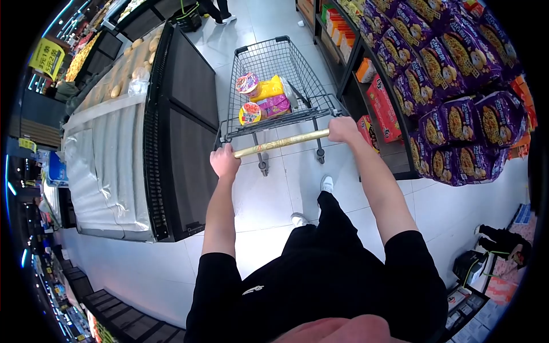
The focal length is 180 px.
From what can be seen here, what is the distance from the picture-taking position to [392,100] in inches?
24.64

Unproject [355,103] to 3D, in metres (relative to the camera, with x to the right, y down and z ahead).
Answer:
(0.613, -0.516, 1.150)

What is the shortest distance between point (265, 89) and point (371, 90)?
642 millimetres

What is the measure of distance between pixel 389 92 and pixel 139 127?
4.190 feet

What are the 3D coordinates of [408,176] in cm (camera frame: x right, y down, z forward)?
(60.0, 2.1, 61.7)

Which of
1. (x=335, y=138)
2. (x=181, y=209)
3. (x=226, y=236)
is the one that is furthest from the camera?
(x=181, y=209)

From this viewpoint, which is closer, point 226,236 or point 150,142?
point 226,236

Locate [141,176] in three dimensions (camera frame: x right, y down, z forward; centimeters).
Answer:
(-66.1, 2.1, 69.0)

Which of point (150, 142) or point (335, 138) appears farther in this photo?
point (150, 142)

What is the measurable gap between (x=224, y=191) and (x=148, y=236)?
22.39 inches

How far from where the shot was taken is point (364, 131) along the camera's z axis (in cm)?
107.5

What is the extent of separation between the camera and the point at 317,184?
145.1 centimetres

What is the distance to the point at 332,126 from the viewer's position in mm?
519

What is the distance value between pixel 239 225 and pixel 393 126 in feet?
4.474

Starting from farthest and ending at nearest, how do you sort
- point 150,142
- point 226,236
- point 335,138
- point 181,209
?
point 181,209, point 150,142, point 335,138, point 226,236

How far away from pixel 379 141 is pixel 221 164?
880 millimetres

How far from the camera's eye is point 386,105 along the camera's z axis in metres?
0.752

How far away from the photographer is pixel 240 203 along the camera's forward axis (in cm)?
153.3

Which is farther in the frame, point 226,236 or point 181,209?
point 181,209

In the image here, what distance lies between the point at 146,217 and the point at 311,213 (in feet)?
3.988

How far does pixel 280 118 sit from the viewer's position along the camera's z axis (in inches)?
26.48

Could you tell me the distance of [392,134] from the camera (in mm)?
790

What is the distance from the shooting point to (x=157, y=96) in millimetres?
755
